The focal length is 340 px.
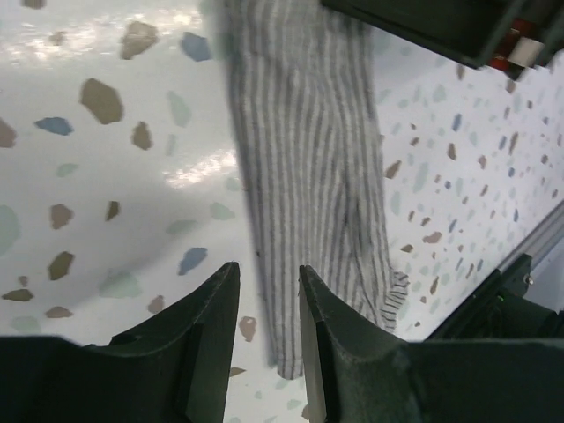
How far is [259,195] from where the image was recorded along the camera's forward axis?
20.2cm

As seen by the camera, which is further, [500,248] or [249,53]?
[500,248]

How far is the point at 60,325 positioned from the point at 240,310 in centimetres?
9.6

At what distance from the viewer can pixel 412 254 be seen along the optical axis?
0.316 m

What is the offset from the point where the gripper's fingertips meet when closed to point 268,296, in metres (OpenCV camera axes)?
(-0.005, 0.029, 0.077)

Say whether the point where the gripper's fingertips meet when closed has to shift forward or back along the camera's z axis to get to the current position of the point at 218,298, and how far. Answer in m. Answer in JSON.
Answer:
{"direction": "back", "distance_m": 0.048}

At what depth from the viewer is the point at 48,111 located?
0.439ft

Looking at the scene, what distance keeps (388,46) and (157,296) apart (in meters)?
0.214

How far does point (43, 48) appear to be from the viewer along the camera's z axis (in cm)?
12.8

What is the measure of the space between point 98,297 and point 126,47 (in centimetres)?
11.4

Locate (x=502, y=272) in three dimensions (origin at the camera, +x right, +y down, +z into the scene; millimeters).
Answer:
(288, 78, 455)

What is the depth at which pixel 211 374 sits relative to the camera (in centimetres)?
8.8

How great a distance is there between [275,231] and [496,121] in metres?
0.275

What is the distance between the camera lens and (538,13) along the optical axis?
13.0 cm

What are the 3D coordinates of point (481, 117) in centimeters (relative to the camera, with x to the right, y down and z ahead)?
(18.5, -9.2, 32.4)

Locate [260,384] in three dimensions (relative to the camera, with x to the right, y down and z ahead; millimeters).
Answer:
(-20, 122, 244)

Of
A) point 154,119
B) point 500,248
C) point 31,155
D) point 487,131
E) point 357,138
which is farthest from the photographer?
point 500,248

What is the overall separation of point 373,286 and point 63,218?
0.216m

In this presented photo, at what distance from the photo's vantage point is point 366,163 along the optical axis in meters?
0.237

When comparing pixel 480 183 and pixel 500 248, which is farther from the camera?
pixel 500 248

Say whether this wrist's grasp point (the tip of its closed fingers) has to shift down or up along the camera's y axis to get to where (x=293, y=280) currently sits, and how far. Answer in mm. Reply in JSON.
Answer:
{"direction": "down", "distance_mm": 20}

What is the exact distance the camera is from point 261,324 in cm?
23.0

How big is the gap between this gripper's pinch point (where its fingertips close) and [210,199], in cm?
5.9

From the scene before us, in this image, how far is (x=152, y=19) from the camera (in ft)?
0.480

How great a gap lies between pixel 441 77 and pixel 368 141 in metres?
0.098

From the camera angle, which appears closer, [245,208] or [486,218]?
[245,208]

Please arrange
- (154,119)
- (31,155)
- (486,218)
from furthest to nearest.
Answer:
(486,218) > (154,119) > (31,155)
